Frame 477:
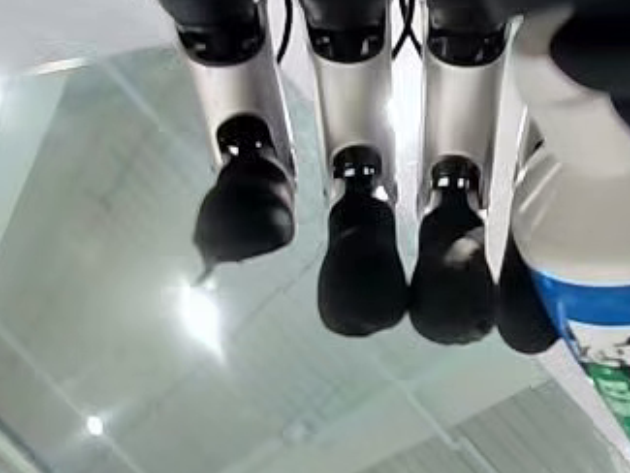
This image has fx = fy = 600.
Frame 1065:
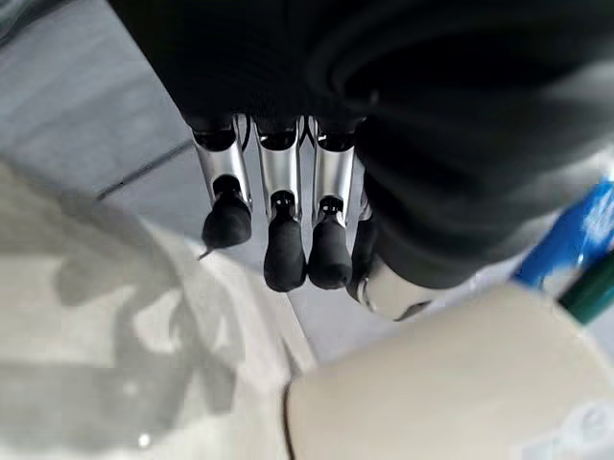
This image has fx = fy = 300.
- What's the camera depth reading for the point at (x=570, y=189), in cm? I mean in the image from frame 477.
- 7.3 centimetres.
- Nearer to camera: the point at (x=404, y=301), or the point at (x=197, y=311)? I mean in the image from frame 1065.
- The point at (x=404, y=301).
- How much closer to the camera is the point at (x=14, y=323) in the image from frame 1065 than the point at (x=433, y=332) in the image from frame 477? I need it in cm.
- 5.8 centimetres.
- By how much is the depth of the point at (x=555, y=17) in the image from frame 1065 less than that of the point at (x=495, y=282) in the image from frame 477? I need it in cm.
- 9.0 centimetres.
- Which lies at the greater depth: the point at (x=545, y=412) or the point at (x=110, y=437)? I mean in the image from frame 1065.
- The point at (x=545, y=412).
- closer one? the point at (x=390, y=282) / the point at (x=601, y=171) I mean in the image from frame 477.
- The point at (x=601, y=171).
